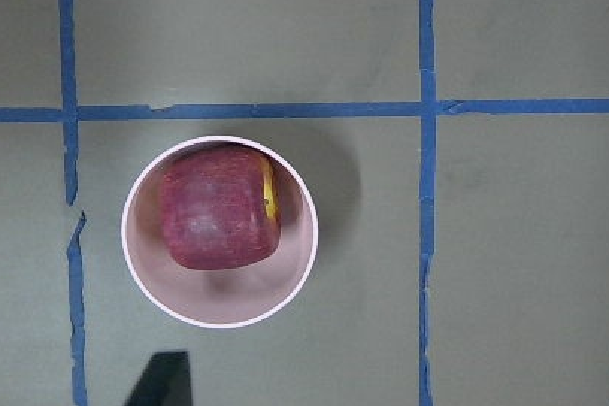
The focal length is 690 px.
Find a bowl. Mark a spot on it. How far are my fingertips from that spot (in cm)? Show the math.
Where the fingertips would meet: pixel (397, 364), depth ≈ 16.0 cm
Bowl: pixel (229, 297), depth ≈ 45.1 cm
Ahead = object depth - fingertip depth = 45.1 - 16.0 = 29.1 cm
Right of the fingertips ≈ -8.8 cm
Down from the fingertips ≈ 6.1 cm
Total distance = √(ahead² + right² + down²) = √(29.1² + (-8.8)² + 6.1²) = 31.0 cm
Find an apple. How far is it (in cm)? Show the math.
Location: (218, 190)
Edges: (213, 148), (224, 267)
Apparent size = √((224 - 213)² + (267 - 148)²) = 120 px
Physical size ≈ 7.3 cm
Distance = focal length × physical size / apparent size = 690 × 7.3 / 120 = 42.0 cm
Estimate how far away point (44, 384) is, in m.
0.482
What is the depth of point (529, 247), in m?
0.477
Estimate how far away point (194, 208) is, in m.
0.414
